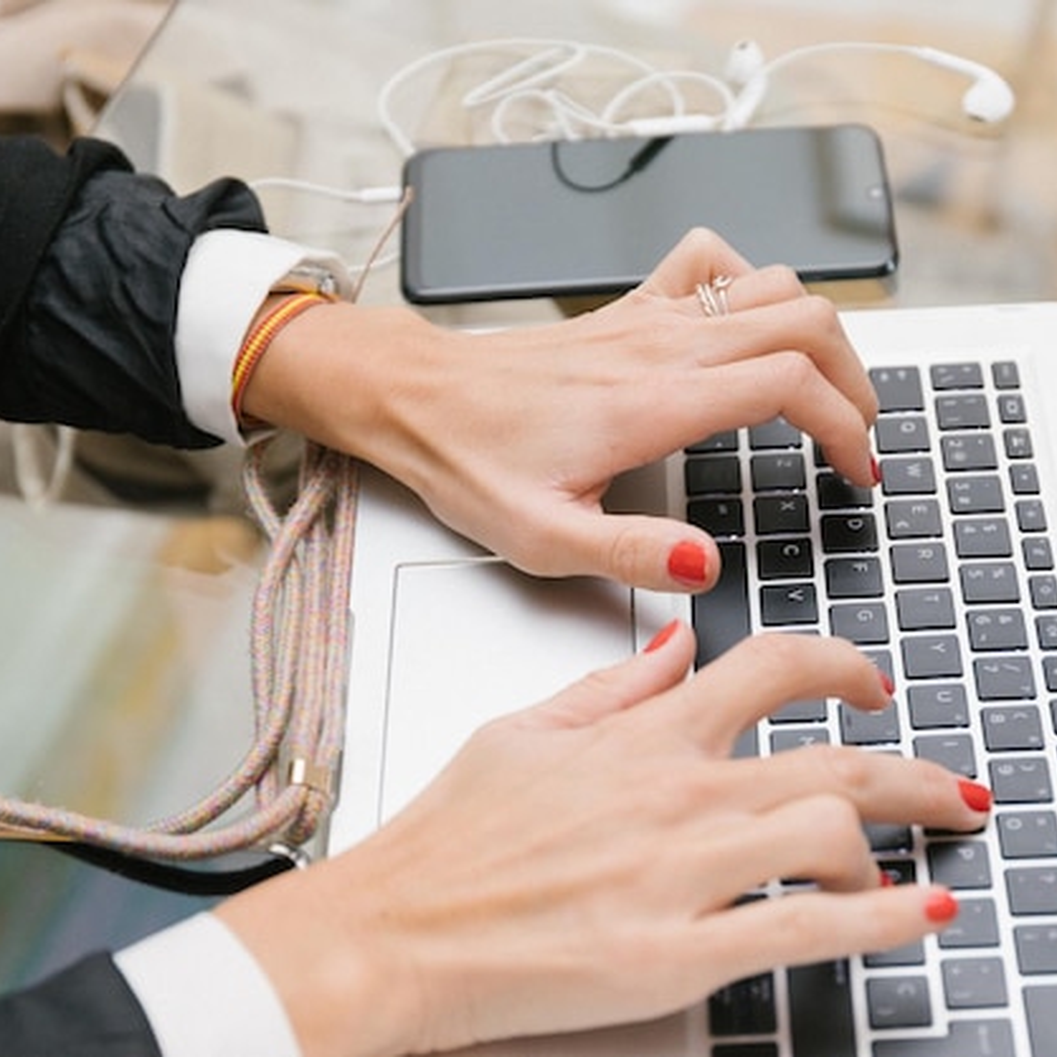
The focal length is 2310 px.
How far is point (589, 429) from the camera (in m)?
0.628
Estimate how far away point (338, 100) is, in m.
0.785
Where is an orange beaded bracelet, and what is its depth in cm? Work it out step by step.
Pixel: (264, 340)
Endpoints: (231, 401), (302, 295)
Span in pixels = √((302 − 231)² + (401 − 295)²) = 128 px
Physical span ≈ 3.7 cm
Distance from the camera = focal length × physical span ÷ span in pixels = 2310 × 3.7 ÷ 128 = 66.8 cm
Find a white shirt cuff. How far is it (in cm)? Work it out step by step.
Pixel: (229, 315)
Endpoints: (186, 414), (262, 234)
Span in pixels = √((262 − 186)² + (414 − 234)²) = 195 px
Physical span ≈ 5.6 cm
Distance from the camera = focal length × physical span ÷ span in pixels = 2310 × 5.6 ÷ 195 = 66.3 cm
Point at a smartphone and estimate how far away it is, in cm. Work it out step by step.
Pixel: (640, 211)
Endpoints: (406, 226), (888, 191)
Span in pixels = √((888 − 406)² + (226 − 191)²) = 483 px
Physical span ≈ 15.2 cm
Distance from the camera = focal length × physical span ÷ span in pixels = 2310 × 15.2 ÷ 483 = 72.7 cm
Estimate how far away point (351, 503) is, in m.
0.656
